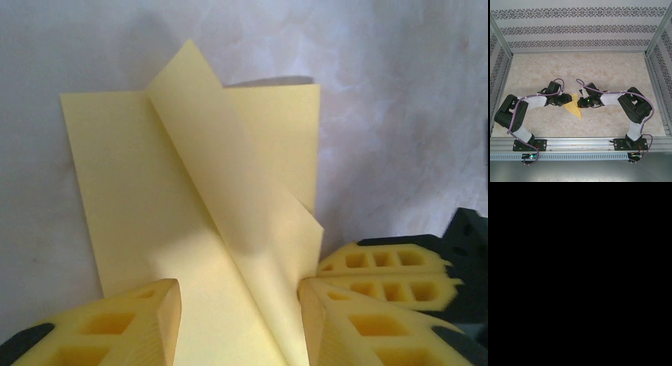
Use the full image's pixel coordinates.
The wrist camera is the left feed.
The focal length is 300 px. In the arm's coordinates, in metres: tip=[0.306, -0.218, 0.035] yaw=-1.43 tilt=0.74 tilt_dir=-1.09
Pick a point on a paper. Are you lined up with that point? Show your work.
Paper: pixel (229, 191)
Going straight down, the gripper lands at: (202, 268)
Gap right in the image ~ 0.006 m
Gap up in the image ~ 0.029 m
Image right, in the arm's axes = (cos(yaw), sin(yaw)) = (cos(-1.43), sin(-1.43)) = (0.140, -0.990)
Image up, in the arm's axes = (-sin(yaw), cos(yaw)) = (0.990, 0.140)
Move = gap right * image right + gap up * image up = 0.006 * (0.140, -0.990) + 0.029 * (0.990, 0.140) = (0.030, -0.002) m
Goal = tip + move = (0.306, -0.218) + (0.030, -0.002) = (0.336, -0.220) m
Length of the move = sqrt(0.030**2 + (-0.002)**2) = 0.030 m
Lined up (within 0.02 m)? 0.030 >= 0.02, so no
